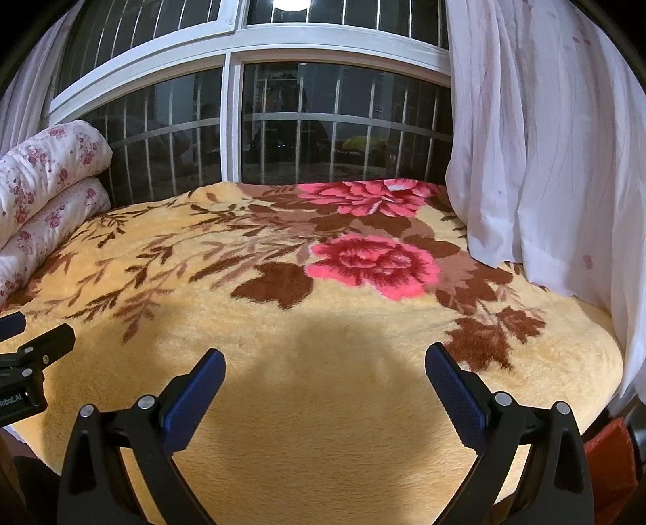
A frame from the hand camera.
> Compute the depth of the yellow plush blanket at (323, 403) in camera coordinates. (in mm)
around 162mm
> how far away is the spot at (283, 68) from the camera in this shot
(in mm)
around 535mm
> which of the spot at (147, 118) and the spot at (257, 444) does the camera see from farther away
the spot at (147, 118)
> What's the camera's distance to the spot at (376, 149) in mm?
around 705mm
> What's the camera depth reading for the spot at (327, 92) in mm?
around 594mm
> Compared with the spot at (235, 113), is the spot at (269, 157) farther from the camera?
yes
